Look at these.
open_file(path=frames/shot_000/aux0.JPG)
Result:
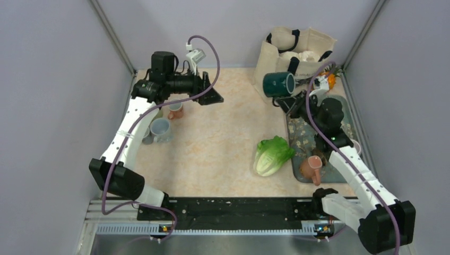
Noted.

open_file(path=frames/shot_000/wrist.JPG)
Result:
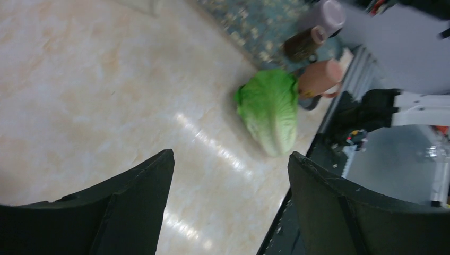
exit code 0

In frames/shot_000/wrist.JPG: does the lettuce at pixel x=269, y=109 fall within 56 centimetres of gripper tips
yes

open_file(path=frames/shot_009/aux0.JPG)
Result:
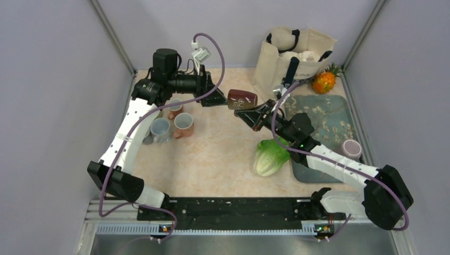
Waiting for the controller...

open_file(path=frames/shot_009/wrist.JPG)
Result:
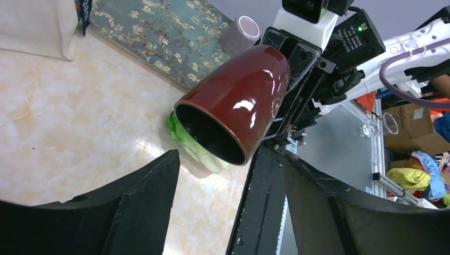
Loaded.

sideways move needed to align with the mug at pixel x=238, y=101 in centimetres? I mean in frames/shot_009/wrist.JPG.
The left/right gap between the gripper fingers and the mug at pixel x=238, y=101 measures 0.7 centimetres right.

